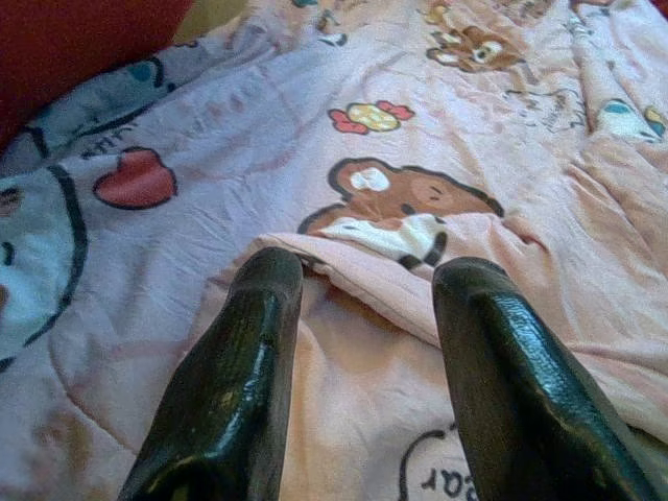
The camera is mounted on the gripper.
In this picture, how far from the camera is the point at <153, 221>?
About 34.5cm from the camera.

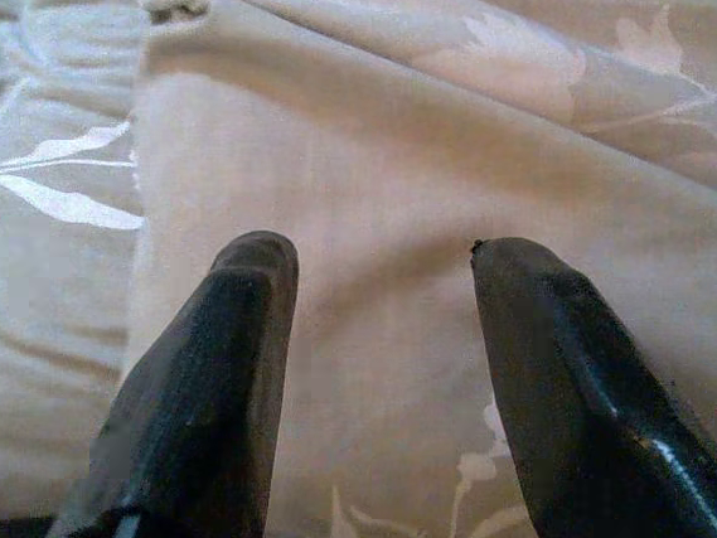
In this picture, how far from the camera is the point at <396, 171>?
About 15.3cm from the camera.

